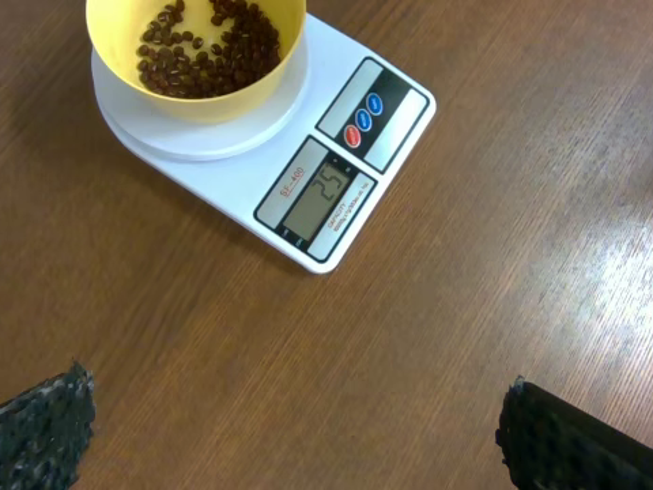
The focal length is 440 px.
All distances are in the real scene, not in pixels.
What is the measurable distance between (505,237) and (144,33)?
27.3 centimetres

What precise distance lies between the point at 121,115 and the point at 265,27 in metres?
0.107

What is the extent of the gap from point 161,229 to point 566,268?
0.911 feet

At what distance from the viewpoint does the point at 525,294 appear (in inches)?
11.93

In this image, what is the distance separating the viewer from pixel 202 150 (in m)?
0.270

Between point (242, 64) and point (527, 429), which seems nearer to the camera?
point (527, 429)

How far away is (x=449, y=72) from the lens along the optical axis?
0.337 m

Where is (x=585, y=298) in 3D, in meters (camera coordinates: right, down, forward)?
(0.175, 0.036, 0.306)

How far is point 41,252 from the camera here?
0.927ft

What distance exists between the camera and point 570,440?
0.256ft

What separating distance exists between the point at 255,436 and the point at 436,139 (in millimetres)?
236

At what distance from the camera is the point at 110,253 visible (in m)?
0.286

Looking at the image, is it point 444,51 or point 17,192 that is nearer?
point 17,192

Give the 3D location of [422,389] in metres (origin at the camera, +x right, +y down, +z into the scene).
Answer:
(0.061, 0.092, 0.283)

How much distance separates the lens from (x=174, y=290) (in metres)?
0.284

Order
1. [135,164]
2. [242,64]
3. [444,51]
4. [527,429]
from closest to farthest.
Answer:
[527,429] < [242,64] < [135,164] < [444,51]

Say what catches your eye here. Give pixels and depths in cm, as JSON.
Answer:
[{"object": "scale", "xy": [336, 162], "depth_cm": 29.2}, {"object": "bowl", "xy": [199, 55], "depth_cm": 27.5}]

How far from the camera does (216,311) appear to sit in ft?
0.930
